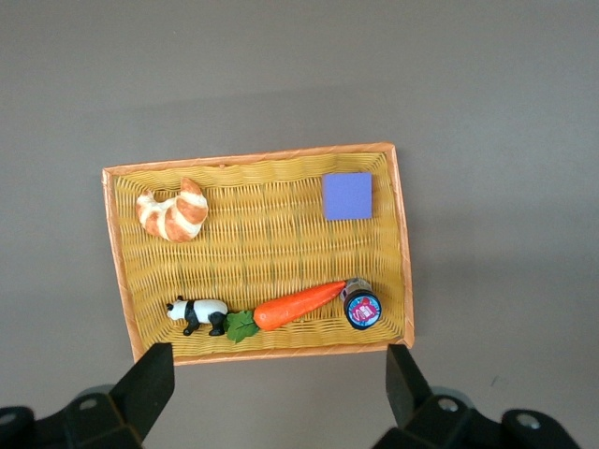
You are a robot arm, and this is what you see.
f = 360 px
> In this image, is the basket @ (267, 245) less than 800 mm from the tips of the fingers? Answer yes or no.
yes
